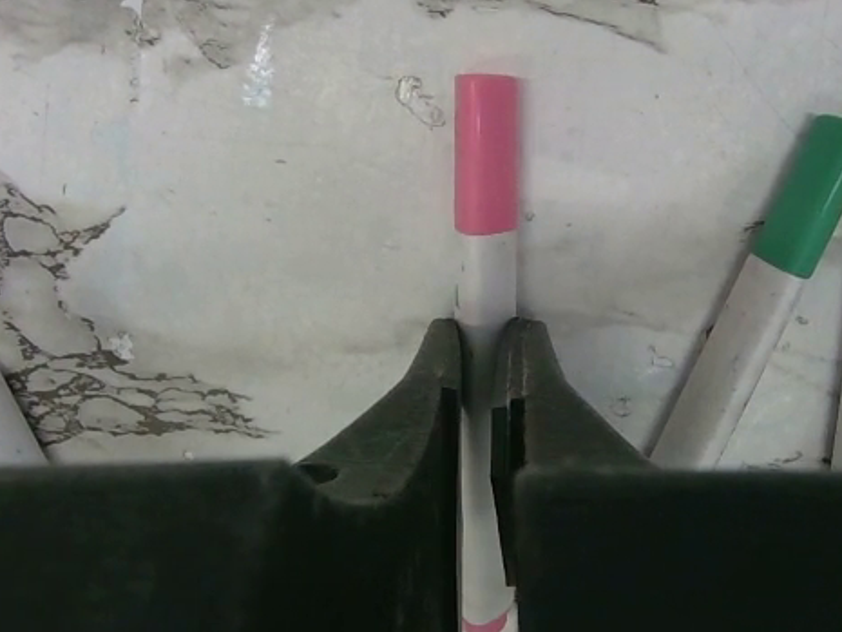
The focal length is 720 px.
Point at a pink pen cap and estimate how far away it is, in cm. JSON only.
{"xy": [486, 96], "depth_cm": 13.6}
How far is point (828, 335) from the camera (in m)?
0.148
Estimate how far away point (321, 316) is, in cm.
15.5
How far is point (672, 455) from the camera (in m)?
0.150
